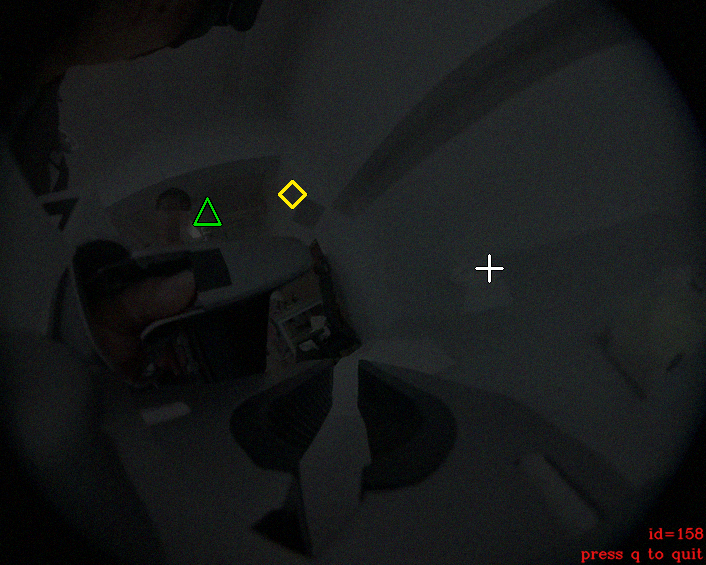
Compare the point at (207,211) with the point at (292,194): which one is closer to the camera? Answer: The point at (292,194)
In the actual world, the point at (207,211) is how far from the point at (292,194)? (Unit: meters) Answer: 2.587 metres
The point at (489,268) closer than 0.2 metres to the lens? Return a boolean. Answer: False
